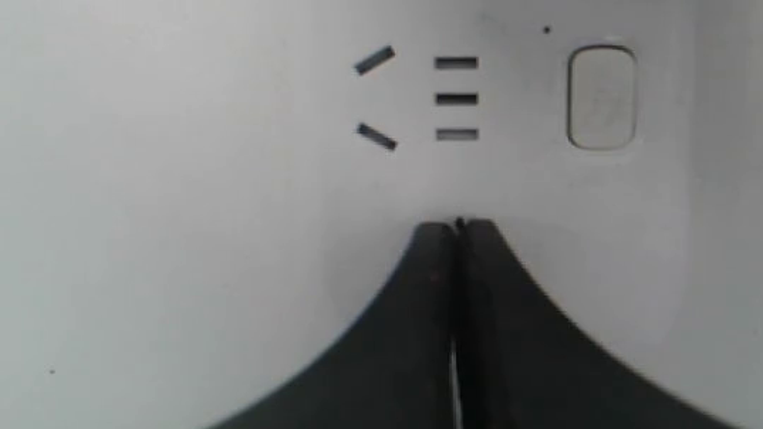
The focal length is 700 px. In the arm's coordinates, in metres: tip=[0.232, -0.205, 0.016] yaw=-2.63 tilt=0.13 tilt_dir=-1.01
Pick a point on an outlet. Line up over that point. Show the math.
Outlet: pixel (426, 98)
Going straight down, the gripper lands at: (458, 226)
Offset right in the image ~ -0.006 m
Offset up in the image ~ 0.033 m
Image right, in the arm's axes = (cos(yaw), sin(yaw)) = (cos(-2.63), sin(-2.63)) = (-0.872, -0.490)
Image up, in the arm's axes = (-sin(yaw), cos(yaw)) = (0.490, -0.872)
Move = offset right * image right + offset up * image up = -0.006 * (-0.872, -0.490) + 0.033 * (0.490, -0.872) = (0.021, -0.026) m
Target = tip + move = (0.232, -0.205) + (0.021, -0.026) = (0.253, -0.231) m
Length of the move = sqrt(0.021**2 + (-0.026)**2) = 0.033 m
Lined up to begin with (within 0.02 m)? 0.033 >= 0.02, so no
